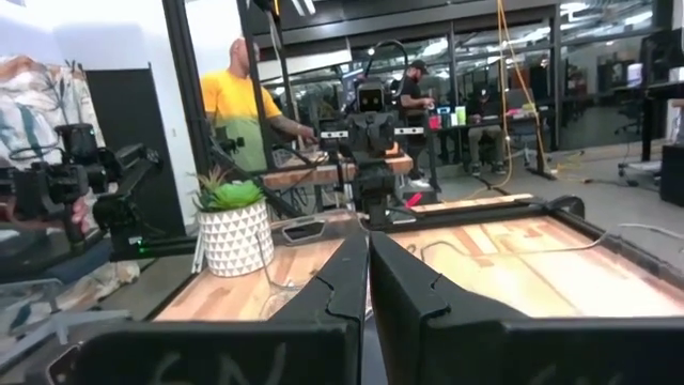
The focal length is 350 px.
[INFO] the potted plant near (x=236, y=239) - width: 12.4 cm.
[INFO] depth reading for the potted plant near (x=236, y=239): 63.3 cm.
